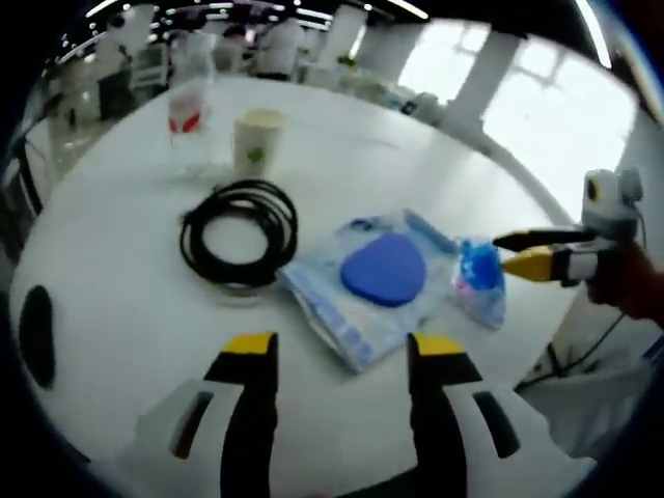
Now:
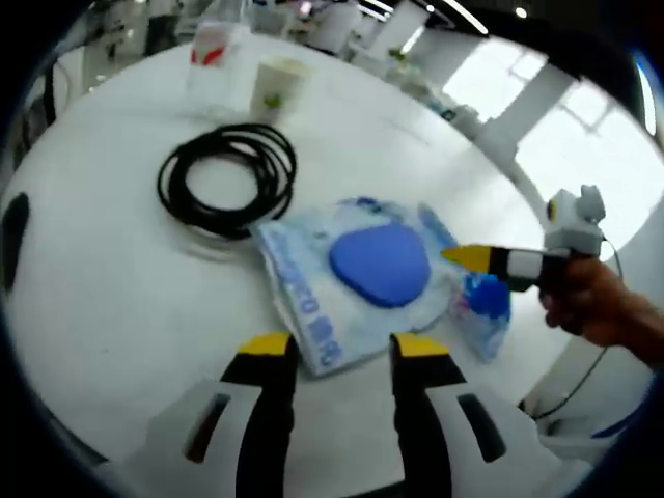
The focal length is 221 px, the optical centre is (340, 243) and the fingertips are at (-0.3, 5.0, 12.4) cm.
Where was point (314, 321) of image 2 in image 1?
[345, 331]
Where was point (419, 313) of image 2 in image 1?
[424, 303]
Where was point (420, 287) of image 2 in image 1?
[420, 282]
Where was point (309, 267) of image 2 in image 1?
[329, 290]
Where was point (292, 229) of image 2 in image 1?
[305, 265]
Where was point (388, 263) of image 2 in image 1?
[389, 269]
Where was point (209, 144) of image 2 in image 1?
[212, 207]
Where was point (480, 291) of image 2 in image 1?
[473, 269]
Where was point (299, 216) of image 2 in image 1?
[307, 252]
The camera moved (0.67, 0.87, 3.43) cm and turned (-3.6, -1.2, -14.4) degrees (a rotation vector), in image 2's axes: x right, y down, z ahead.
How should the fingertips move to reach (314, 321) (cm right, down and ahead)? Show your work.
Same point in image 1: (345, 331)
Lens distortion: small
With the camera's turn undone = (345, 331) rotated by (3.6, 1.2, 14.4) degrees = (330, 314)
Shift in x = 330 - 314 = 16 px
Pixels from centre = 330 - 340 = -10 px
Depth = (focal length * move right - pixels from centre * move ahead) / shift = (221 * 0.67 - (-10) * 3.43) / 16 = (148.07 - (-34.3)) / 16 = 182.37 / 16 = 11.4 cm
Right of the camera: about -1.4 cm
Down from the camera: about 4.2 cm
From the fingertips = (right, down, depth) - fingertips = (-1.4, 4.2, 11.4) - (-0.3, 5.0, 12.4) = (-1.1, -0.8, -1.0) cm
Is that point where the fingertips would close? yes
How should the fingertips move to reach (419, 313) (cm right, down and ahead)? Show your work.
Same point in image 1: (424, 303)
Lens distortion: small
With the camera's turn undone = (424, 303) rotated by (3.6, 1.2, 14.4) degrees = (412, 308)
Shift in x = 412 - 419 = -7 px, too small to triangulate
Depth by eye: about 16.5 cm
Right of the camera: about 6.5 cm
Down from the camera: about 5.7 cm
From the fingertips = (right, down, depth) - fingertips = (6.5, 5.7, 16.5) - (-0.3, 5.0, 12.4) = (6.8, 0.7, 4.1) cm
Is that point where the fingertips would close? no
